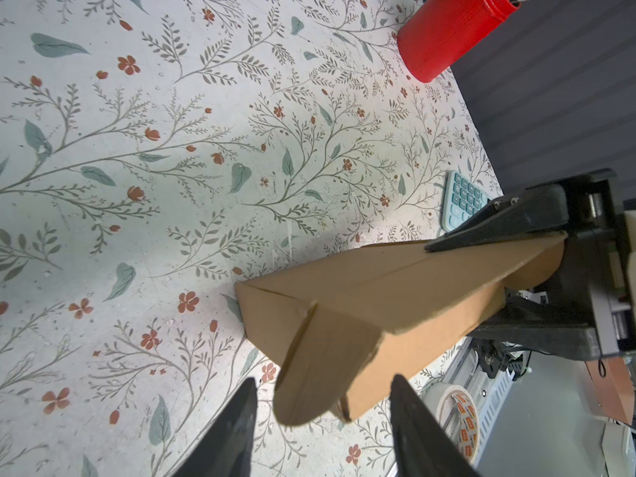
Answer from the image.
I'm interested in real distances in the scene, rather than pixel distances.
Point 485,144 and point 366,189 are 48.0cm apart.
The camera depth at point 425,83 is 50.9cm.
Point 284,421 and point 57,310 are 19.2cm apart.
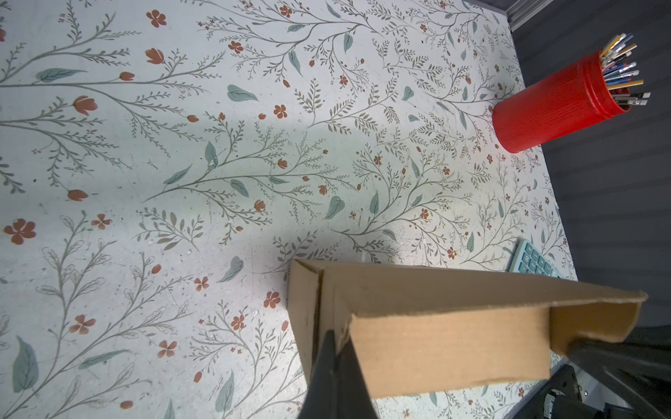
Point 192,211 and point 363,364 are 20.3cm apart.
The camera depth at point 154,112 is 22.5cm.
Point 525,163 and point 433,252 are 33.5cm apart.
